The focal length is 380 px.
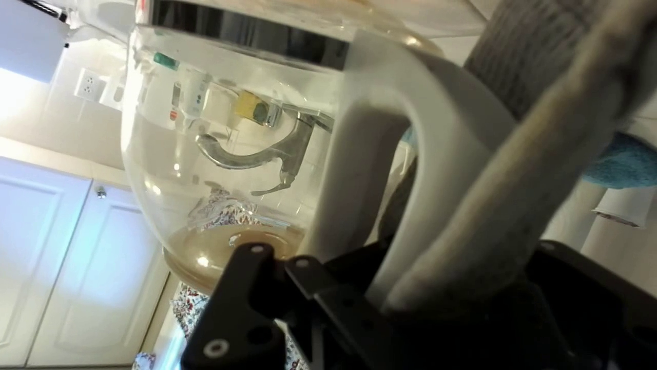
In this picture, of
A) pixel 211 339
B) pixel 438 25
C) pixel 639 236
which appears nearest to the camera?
pixel 211 339

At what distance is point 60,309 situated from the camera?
163.5 centimetres

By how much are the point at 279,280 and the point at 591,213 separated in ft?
1.423

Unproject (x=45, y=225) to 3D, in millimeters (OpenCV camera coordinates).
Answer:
(-1140, 151, 1506)

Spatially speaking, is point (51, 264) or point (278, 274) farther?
point (51, 264)

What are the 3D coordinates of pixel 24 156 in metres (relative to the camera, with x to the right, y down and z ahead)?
(-1.173, -0.121, 1.443)

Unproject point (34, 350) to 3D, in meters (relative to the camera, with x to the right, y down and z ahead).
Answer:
(-1.270, 0.694, 1.611)

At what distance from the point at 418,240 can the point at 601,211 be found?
15.24 inches

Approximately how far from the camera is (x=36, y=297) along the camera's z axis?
1.550m

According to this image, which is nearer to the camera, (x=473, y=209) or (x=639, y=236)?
(x=473, y=209)

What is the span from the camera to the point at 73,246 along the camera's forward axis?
5.278 feet

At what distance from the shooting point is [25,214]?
1.454 m

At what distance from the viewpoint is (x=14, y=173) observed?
139.7cm

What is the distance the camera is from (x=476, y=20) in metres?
0.211

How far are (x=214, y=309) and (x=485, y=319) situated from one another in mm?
68

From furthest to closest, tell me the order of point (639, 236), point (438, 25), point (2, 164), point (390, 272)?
1. point (2, 164)
2. point (639, 236)
3. point (438, 25)
4. point (390, 272)

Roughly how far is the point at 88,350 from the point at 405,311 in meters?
2.152

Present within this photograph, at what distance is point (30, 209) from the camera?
1.458m

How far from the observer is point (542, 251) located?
127mm

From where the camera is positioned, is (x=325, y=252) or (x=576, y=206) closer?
(x=325, y=252)

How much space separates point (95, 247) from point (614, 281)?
1943mm

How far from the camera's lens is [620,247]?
1.350ft

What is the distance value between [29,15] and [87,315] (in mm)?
1273
